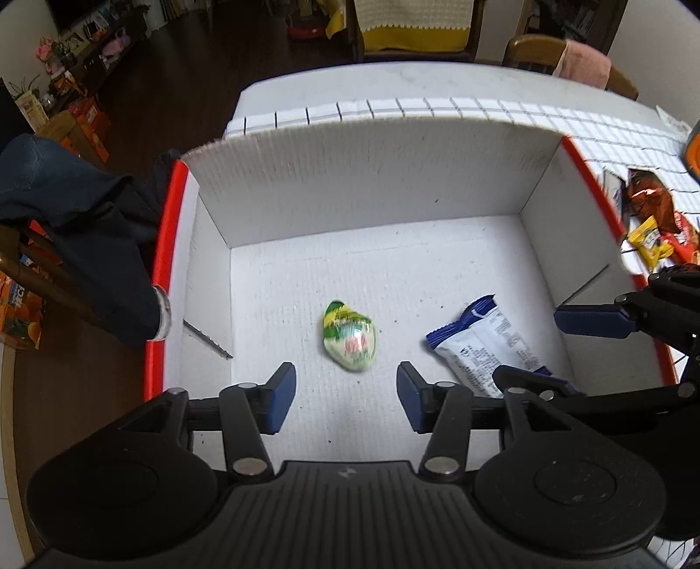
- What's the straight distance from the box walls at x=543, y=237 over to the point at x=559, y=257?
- It comes to 2.7 centimetres.
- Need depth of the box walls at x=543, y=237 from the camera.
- The camera is 24.4 centimetres from the box walls at x=543, y=237.
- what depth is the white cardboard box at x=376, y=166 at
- Around 21.4 centimetres.
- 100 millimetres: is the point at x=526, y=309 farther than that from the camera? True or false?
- True.
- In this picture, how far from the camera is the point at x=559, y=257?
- The point at x=559, y=257 sits about 22.5 centimetres away.
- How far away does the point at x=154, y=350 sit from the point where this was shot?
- 12.6 centimetres from the camera.
